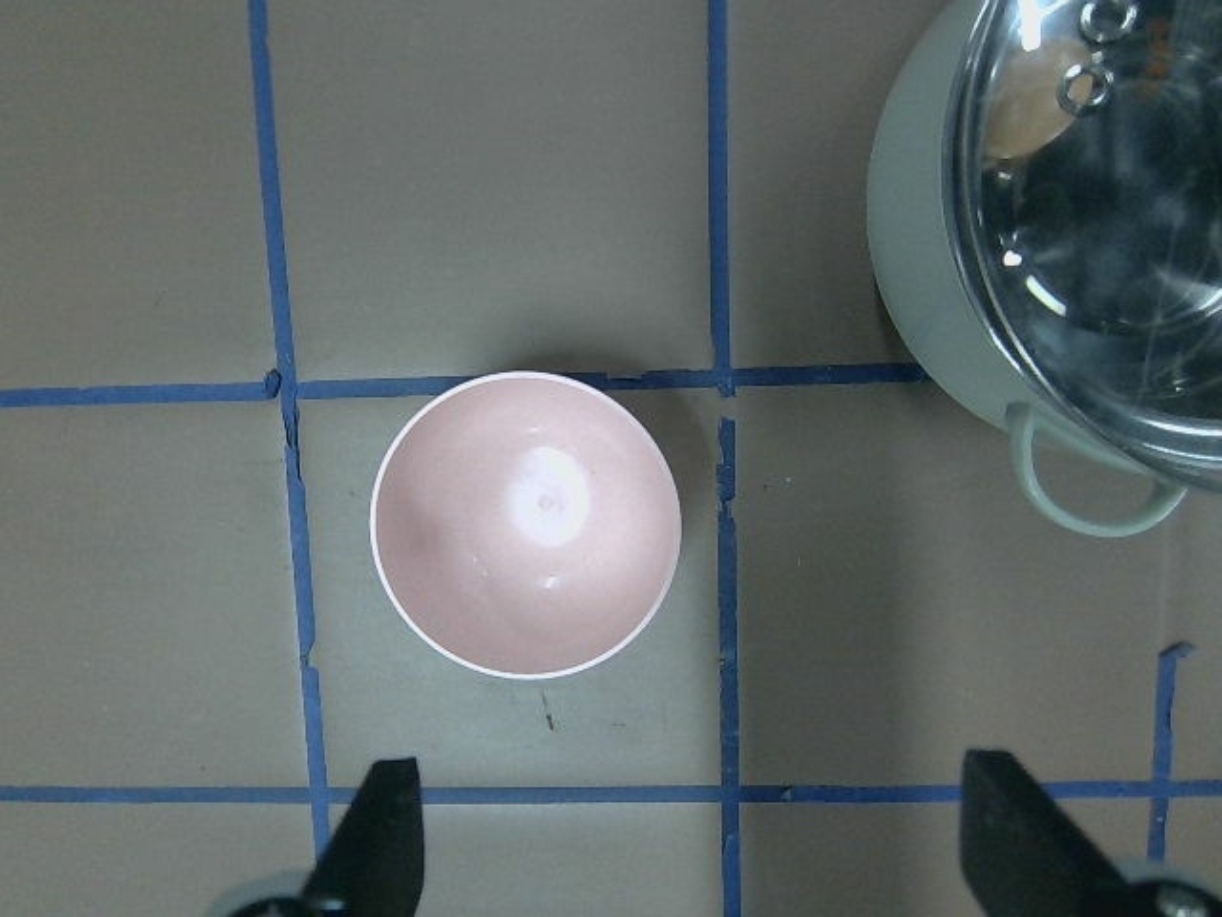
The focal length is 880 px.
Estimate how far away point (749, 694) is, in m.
0.493
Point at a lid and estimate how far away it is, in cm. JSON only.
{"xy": [1058, 94], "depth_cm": 33.7}
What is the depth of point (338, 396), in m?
0.477
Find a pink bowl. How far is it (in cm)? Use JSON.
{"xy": [524, 507], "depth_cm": 47.4}
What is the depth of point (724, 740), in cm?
49.7
